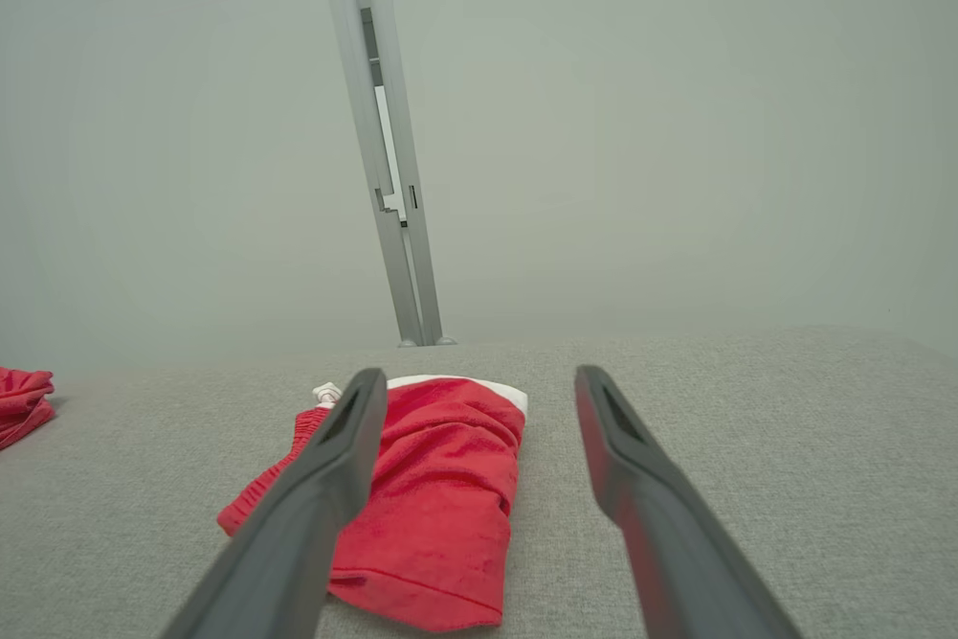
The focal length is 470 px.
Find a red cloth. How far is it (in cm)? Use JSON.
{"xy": [418, 566], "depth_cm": 21.8}
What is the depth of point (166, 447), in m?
0.382
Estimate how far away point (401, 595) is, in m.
0.213
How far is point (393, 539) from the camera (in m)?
0.228
